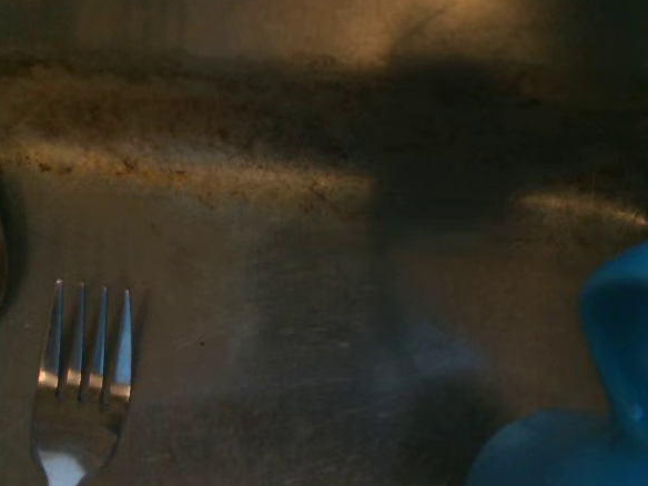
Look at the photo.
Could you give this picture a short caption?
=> Utensil and blue object in a worn metal sink
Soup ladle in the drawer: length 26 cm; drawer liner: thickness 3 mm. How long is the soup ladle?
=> 26 cm
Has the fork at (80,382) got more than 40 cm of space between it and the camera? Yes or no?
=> No
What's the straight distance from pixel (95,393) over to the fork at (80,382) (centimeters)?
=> 0.6 cm
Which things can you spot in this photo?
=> A fork, a shiny blue object, a stained metal surface
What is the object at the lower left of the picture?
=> Fork
